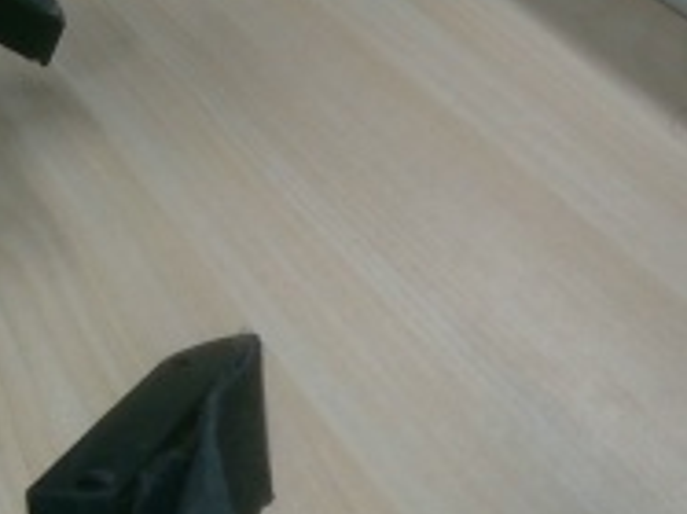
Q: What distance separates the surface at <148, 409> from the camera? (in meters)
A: 0.081 meters from the camera.
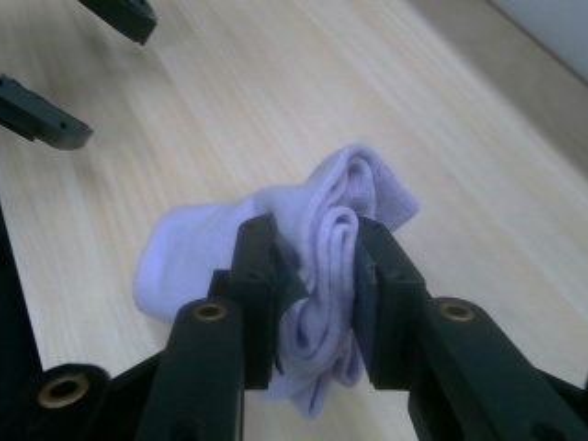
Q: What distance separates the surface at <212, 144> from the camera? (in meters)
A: 0.195 meters from the camera.
